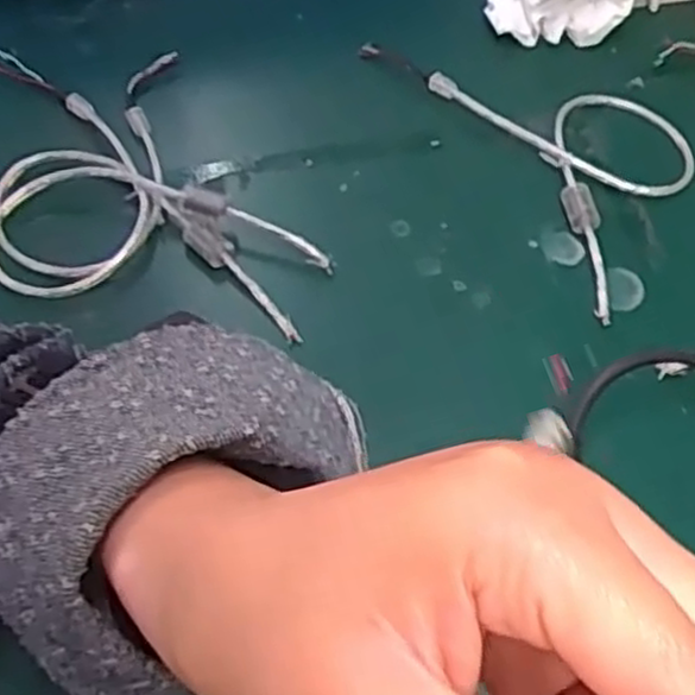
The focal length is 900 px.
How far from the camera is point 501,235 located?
1.582 feet

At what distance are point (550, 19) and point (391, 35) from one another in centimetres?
9.7

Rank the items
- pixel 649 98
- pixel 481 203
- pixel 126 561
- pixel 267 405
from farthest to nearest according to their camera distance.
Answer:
pixel 649 98
pixel 481 203
pixel 267 405
pixel 126 561

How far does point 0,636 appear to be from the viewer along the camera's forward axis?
378 millimetres

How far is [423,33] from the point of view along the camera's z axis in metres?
0.547

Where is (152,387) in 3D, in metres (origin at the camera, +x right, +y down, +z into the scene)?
(-0.049, 0.010, 0.228)

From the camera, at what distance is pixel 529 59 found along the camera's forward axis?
21.90 inches

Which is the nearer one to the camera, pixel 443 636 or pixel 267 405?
pixel 443 636

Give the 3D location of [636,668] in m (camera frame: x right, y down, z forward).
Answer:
(0.042, 0.047, 0.131)

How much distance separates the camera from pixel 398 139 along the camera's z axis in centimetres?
51.3

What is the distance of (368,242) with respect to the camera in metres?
0.485

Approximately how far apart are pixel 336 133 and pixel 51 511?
1.127 feet

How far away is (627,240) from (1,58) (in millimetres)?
362

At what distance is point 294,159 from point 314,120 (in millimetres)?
30

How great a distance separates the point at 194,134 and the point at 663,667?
0.437 metres

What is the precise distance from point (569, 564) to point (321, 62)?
1.488 ft

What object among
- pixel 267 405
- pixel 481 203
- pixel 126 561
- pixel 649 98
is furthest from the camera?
pixel 649 98

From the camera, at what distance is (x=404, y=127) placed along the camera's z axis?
0.517 m

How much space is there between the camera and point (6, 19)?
0.545m

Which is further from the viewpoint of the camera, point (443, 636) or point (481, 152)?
point (481, 152)

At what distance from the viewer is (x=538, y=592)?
13.6 cm

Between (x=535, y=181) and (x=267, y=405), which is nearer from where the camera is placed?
(x=267, y=405)

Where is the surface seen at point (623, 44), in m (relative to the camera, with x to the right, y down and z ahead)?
(0.170, -0.187, 0.550)
